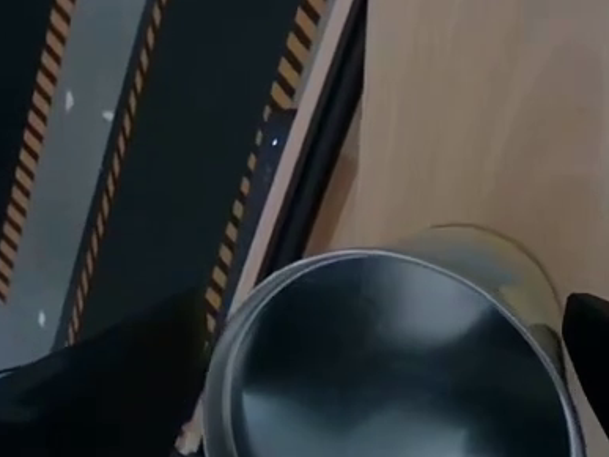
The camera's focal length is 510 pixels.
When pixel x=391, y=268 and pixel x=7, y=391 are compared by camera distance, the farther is pixel x=391, y=268.
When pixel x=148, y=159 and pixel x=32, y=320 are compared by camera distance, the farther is pixel x=32, y=320.
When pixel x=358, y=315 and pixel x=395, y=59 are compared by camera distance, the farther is pixel x=395, y=59.
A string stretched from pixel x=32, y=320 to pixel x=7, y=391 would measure 197.2 cm.
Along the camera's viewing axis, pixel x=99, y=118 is 162.1 cm out.
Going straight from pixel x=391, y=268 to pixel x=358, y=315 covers 1.4 cm.
